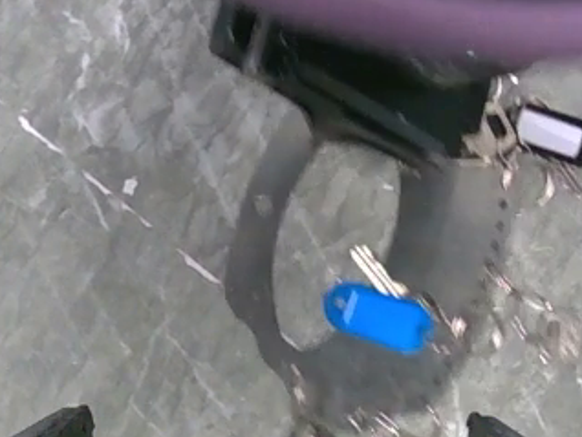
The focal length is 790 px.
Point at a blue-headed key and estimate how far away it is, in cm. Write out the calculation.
Pixel: (390, 320)
Endpoints: (324, 299), (430, 334)
Size in pixels = sqrt((430 - 324)**2 + (334 - 299)**2) = 112 px
Real size ~ 4.9 cm
Depth = focal length * real size / size in pixels = 790 * 4.9 / 112 = 34.6 cm
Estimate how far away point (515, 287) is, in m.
0.36
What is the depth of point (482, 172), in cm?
36.3
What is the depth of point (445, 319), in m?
0.36
